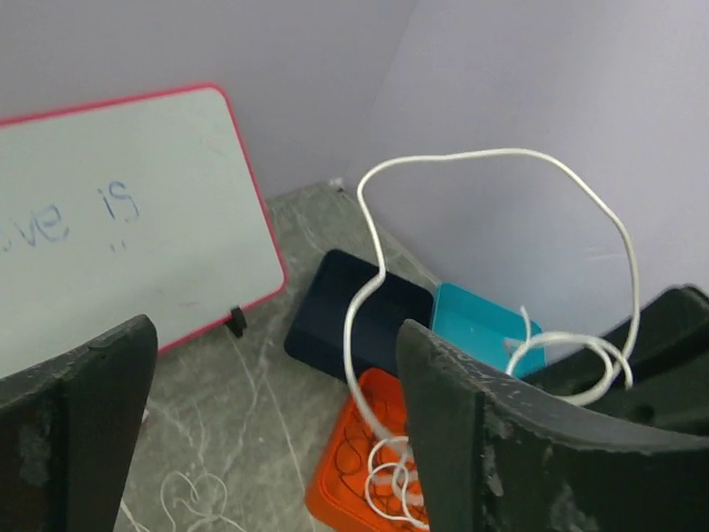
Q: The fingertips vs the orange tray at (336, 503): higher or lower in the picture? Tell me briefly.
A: In the picture, the fingertips appear higher than the orange tray at (336, 503).
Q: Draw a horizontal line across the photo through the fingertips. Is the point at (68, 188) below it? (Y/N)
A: N.
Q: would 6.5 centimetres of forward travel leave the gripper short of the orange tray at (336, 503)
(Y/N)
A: N
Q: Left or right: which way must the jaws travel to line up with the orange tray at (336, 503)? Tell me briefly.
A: From what I can see, right.
